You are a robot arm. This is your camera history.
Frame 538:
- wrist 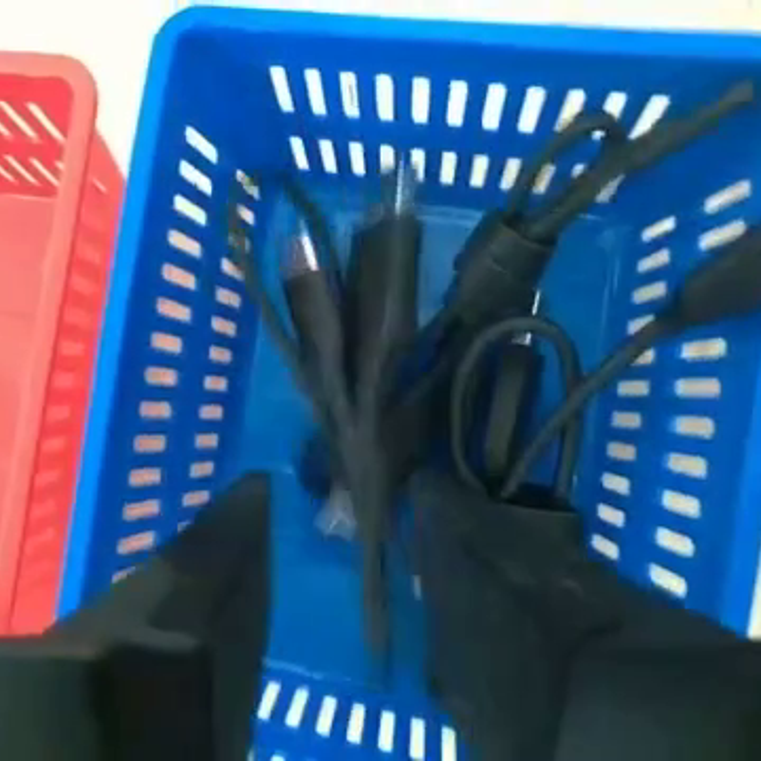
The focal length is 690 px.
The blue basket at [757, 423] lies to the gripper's right.
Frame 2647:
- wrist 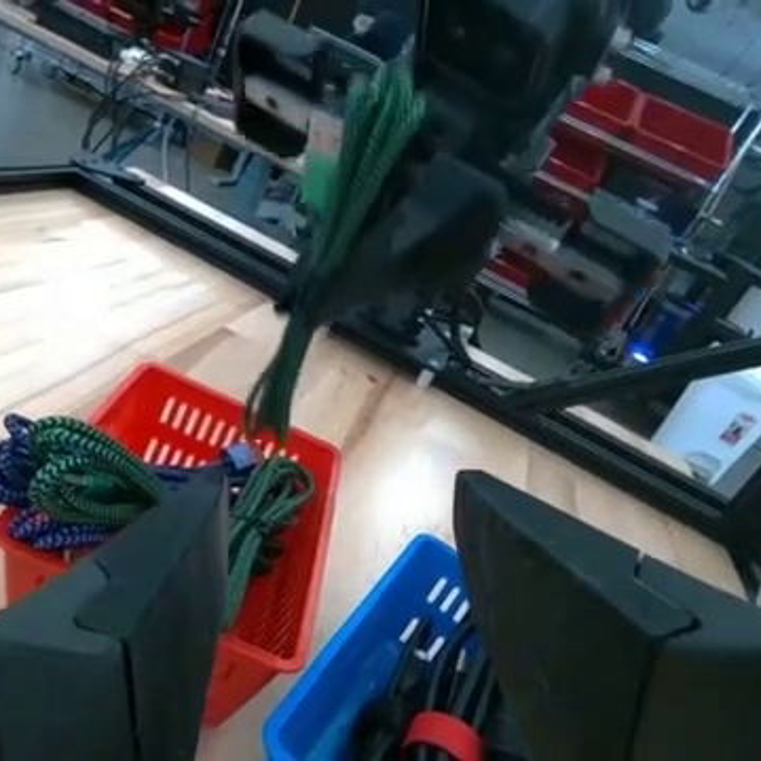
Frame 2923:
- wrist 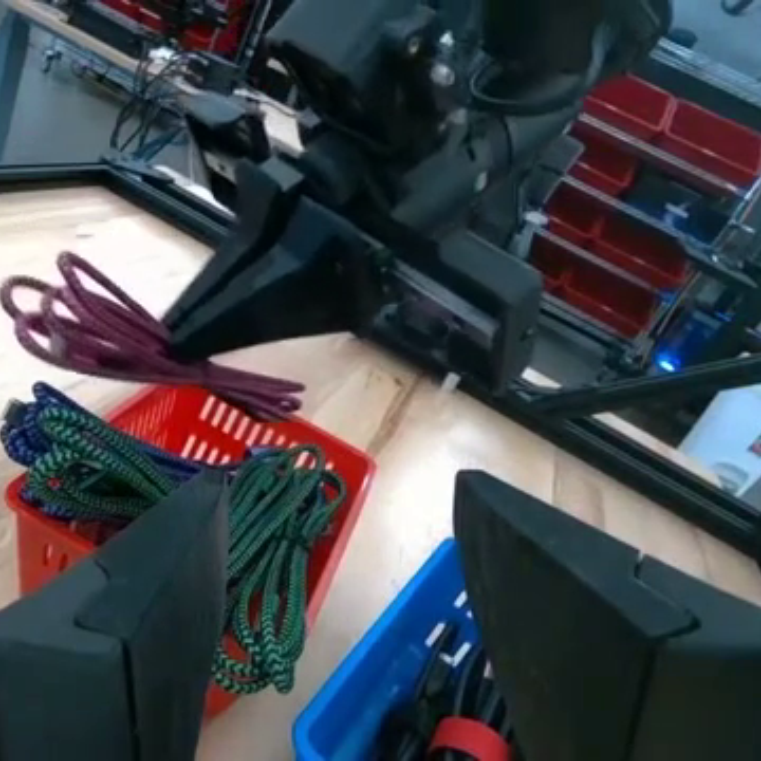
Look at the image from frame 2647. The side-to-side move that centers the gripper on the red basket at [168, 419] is 7.0 cm left.
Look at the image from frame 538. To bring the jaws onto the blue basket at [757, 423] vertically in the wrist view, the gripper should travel 1.4 cm up.
